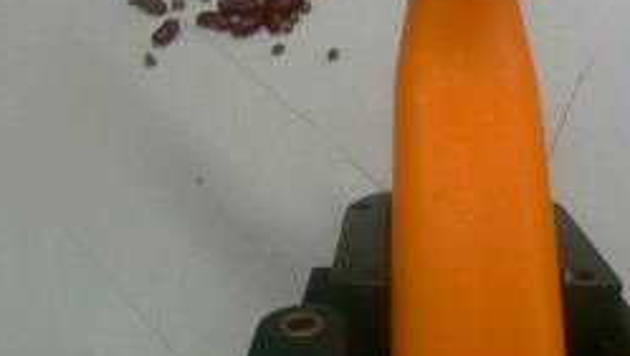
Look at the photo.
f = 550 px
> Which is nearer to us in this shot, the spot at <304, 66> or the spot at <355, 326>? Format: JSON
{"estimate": "spot at <355, 326>"}
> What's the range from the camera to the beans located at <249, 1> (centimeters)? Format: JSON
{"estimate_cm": 25.8}
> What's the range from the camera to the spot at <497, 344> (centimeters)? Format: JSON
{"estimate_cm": 6.7}
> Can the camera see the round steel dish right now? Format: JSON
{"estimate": false}
